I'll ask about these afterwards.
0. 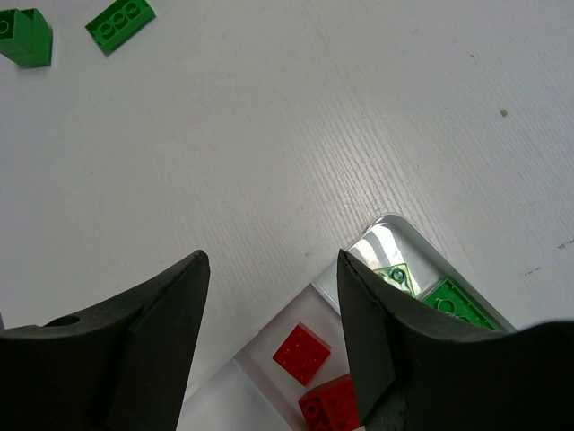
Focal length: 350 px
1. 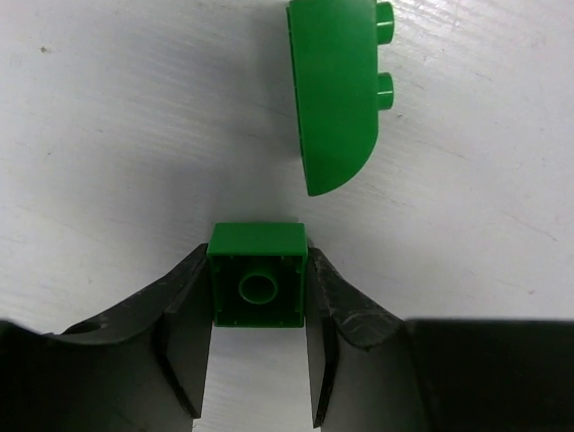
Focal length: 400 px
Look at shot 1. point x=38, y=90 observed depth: 12.2 cm
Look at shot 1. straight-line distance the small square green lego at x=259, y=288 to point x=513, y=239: 9.7 cm
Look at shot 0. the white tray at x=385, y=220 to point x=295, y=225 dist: 7.4 cm
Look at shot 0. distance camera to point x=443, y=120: 29.0 cm
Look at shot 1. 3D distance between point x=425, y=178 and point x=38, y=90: 13.0 cm
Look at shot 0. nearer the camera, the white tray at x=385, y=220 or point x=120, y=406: Point x=120, y=406
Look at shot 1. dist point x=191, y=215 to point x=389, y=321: 8.7 cm
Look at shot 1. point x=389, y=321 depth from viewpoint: 7.9 cm
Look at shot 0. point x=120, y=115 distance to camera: 33.7 cm
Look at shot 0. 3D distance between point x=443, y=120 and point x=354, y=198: 9.8 cm
